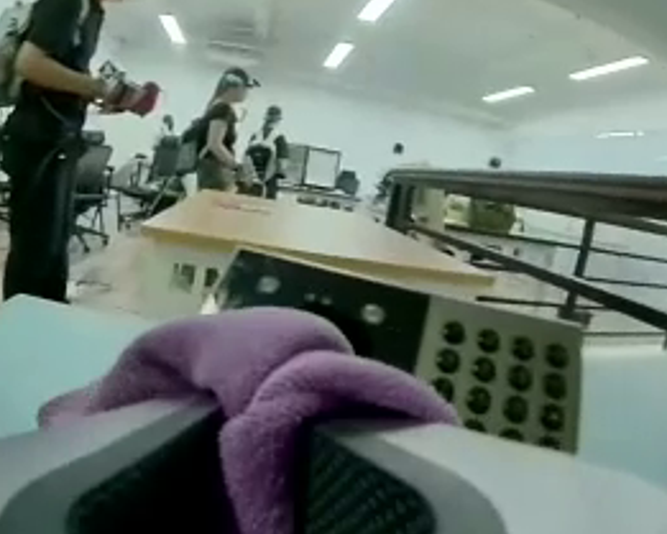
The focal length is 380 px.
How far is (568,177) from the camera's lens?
33.23 inches

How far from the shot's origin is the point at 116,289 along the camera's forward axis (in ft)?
7.523

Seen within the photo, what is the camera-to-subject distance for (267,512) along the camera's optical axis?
9.7 cm

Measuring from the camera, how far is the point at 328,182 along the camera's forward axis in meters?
4.198

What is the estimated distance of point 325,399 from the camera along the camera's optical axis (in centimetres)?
9.9

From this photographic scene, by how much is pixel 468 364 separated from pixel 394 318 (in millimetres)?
32

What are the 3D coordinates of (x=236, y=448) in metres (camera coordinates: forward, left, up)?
(0.096, 0.024, -0.048)

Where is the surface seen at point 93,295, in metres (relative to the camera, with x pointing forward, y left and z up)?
(2.111, 1.475, -0.219)

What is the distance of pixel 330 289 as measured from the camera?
159 mm

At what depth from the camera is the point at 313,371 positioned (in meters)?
0.100

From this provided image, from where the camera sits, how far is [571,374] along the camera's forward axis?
13.6 centimetres

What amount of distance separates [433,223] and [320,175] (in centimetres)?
256.9

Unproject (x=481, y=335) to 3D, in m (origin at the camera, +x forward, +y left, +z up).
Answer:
(0.145, -0.055, -0.026)

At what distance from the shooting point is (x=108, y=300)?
6.923 ft

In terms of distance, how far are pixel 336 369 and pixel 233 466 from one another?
38 millimetres
